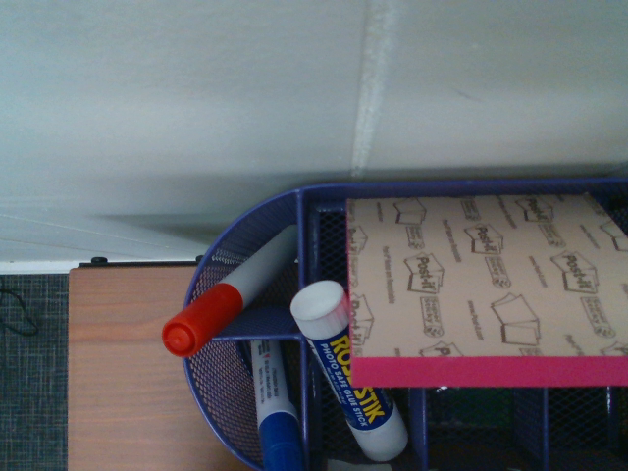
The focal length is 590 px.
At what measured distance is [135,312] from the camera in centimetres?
33.3

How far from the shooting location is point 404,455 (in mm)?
241

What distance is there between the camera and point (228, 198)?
295 millimetres

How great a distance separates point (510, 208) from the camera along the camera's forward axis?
246mm

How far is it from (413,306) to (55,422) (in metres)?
1.088

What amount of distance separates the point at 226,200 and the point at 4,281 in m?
0.978

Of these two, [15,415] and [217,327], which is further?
[15,415]

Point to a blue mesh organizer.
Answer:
(302, 255)

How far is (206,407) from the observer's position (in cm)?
22.0

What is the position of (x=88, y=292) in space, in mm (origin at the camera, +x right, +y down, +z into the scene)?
(-126, 35, 334)

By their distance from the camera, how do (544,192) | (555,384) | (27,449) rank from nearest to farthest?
(555,384) < (544,192) < (27,449)

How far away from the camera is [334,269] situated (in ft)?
0.870

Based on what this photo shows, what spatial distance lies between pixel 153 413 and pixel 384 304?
19.2 centimetres

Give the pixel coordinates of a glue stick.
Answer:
[348, 373]

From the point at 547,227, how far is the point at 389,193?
6.3cm

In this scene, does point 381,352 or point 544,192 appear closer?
point 381,352

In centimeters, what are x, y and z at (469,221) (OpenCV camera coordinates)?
(6.1, -0.3, 23.7)

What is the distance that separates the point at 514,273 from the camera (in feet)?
0.674

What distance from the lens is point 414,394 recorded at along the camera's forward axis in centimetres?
23.7
